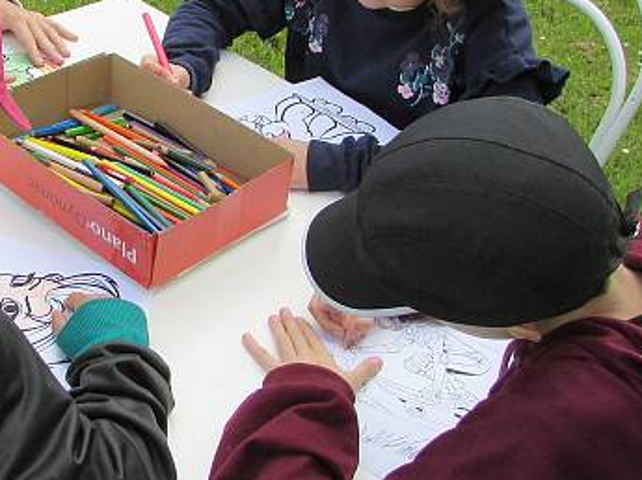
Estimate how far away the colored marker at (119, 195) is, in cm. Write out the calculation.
Opposite edges: (83, 161), (161, 231)
Real span across the line of sight ≈ 17.2 cm
Span in pixels = √((161 - 83)² + (231 - 161)²) = 105 px
Focal length ≈ 1000 px
Distance from the camera = focal length × real span / span in pixels = 1000 × 17.2 / 105 = 163.8 cm
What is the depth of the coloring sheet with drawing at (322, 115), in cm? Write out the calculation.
Opposite edges: (226, 113), (383, 119)
Real span across the line of sight ≈ 32.9 cm
Span in pixels = √((383 - 226)² + (119 - 113)²) = 157 px
Distance from the camera = focal length × real span / span in pixels = 1000 × 32.9 / 157 = 209.6 cm
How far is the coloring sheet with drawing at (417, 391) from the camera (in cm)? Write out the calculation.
Opposite edges: (328, 343), (506, 344)
Real span across the line of sight ≈ 25.2 cm
Span in pixels = √((506 - 328)² + (344 - 343)²) = 178 px
Distance from the camera = focal length × real span / span in pixels = 1000 × 25.2 / 178 = 141.6 cm
